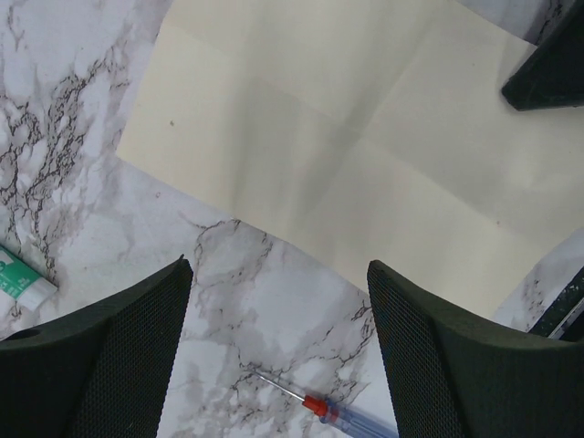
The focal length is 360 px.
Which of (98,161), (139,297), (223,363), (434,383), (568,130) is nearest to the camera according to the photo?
(434,383)

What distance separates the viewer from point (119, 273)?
0.766ft

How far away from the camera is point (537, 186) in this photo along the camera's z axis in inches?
7.23

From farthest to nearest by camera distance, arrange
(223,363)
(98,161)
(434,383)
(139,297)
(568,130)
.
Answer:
1. (223,363)
2. (98,161)
3. (568,130)
4. (139,297)
5. (434,383)

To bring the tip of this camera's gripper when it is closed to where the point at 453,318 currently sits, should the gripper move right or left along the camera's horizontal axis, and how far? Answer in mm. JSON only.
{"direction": "right", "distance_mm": 45}

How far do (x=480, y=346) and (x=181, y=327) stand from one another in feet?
0.358

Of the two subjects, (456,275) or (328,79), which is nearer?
(328,79)

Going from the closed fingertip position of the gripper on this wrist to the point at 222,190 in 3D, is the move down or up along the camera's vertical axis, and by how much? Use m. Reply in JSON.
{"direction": "up", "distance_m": 0.038}

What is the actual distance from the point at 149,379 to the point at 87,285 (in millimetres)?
165

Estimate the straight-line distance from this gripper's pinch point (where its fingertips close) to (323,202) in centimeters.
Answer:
6.3

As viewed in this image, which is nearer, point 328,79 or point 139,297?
point 139,297

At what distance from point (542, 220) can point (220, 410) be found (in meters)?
0.258

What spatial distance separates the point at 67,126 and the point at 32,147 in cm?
2.8

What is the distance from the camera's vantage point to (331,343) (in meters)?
0.239

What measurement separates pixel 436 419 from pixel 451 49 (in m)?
0.154

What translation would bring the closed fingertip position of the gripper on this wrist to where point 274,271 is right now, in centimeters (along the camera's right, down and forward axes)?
(-0.6, 1.1, 7.1)

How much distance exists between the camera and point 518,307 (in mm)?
214

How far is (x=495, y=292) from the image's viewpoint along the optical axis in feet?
0.694

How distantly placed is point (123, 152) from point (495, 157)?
0.199 m

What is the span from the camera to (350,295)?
22.2 cm

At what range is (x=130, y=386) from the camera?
0.095 meters

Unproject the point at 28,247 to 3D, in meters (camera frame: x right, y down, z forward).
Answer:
(-0.175, 0.016, 0.232)

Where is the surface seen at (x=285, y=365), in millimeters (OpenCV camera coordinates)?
(-7, 100, 252)

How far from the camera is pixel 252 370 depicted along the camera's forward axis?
257 millimetres

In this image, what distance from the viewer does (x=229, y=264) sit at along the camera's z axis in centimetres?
22.2

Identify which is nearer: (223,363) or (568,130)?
(568,130)

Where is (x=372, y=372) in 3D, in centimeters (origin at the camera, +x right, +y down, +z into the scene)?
(5.4, 10.3, 24.7)
